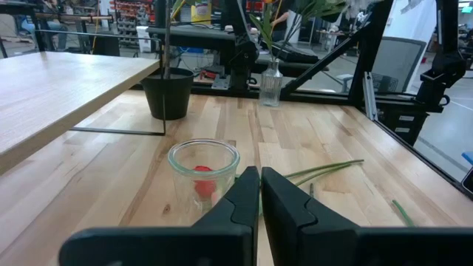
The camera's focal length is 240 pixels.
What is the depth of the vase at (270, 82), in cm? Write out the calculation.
True span: about 5.4 cm
Opposite edges: (262, 81), (282, 84)
Span in the image = sqrt((282 - 262)^2 + (84 - 81)^2) = 20 px
Distance = focal length * true span / span in the image = 240 * 5.4 / 20 = 64.8 cm
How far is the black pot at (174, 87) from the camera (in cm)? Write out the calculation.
True span: about 9.2 cm
Opposite edges: (145, 94), (189, 94)
Span in the image = 189 - 145 = 44 px
Distance = focal length * true span / span in the image = 240 * 9.2 / 44 = 50.2 cm
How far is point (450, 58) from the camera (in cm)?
65.4
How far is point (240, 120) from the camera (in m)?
0.562
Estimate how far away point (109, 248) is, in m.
0.035
